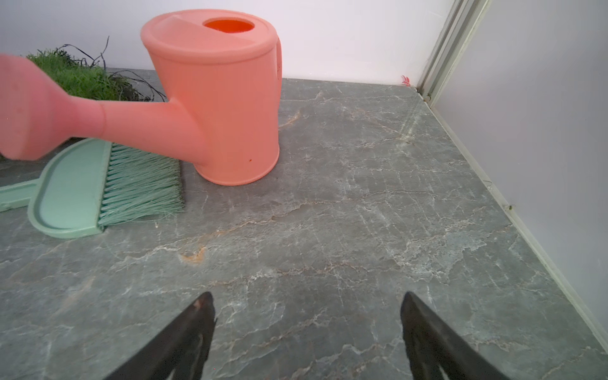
The pink watering can at column 223, row 99: left or right of the hand?
Left.
After going 5 centimeters forward, am I still short of the pink watering can at column 223, row 99? Reply YES or NO.
YES.
Does reaching the mint brush at column 99, row 188 mean moving the hand left or right?
Left.
Give me the range from the camera to the mint brush at column 99, row 188.
19.5 centimeters.
To point directly at the pink watering can at column 223, row 99, which way does the arm need to shift in the wrist camera view, upward or downward?
Up.
